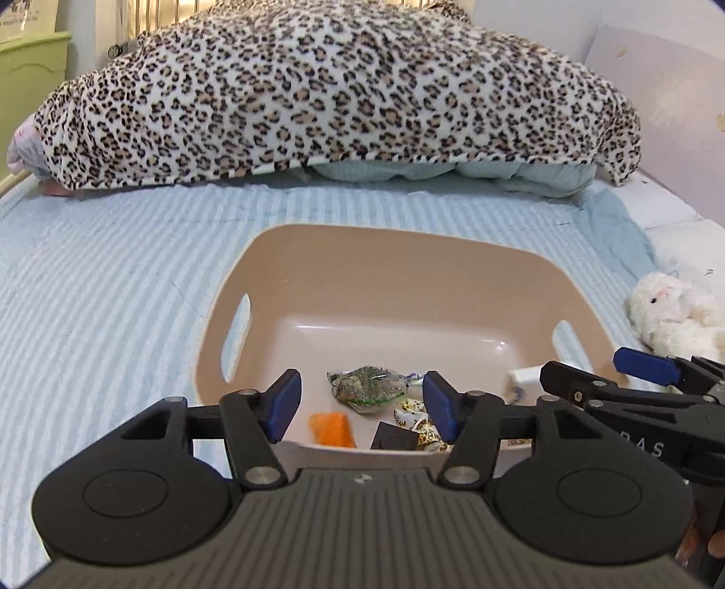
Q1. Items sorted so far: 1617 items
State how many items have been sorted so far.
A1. 1617 items

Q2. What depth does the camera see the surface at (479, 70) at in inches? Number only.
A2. 18.5

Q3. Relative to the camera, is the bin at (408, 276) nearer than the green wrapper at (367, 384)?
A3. no

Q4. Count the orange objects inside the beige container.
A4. There is one orange object in the container.

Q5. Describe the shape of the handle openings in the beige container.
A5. Elongated ovals

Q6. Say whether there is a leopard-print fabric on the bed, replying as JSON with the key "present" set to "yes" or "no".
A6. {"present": "yes"}

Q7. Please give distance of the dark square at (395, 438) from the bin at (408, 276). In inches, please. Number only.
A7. 5.8

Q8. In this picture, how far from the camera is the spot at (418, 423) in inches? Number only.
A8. 10.0

